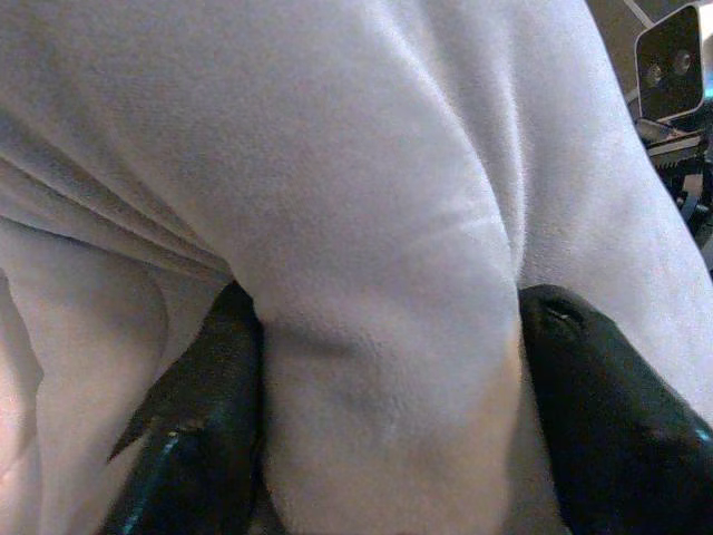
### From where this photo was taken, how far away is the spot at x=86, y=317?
Its depth is about 10.2 cm.

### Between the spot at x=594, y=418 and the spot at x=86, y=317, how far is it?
roughly 10.3 cm

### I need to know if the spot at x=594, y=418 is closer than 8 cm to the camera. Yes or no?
Yes

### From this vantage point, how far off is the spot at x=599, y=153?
9.7 cm, roughly.

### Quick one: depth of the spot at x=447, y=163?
It's 7.2 cm away.

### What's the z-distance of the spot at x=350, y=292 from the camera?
About 6.7 cm.

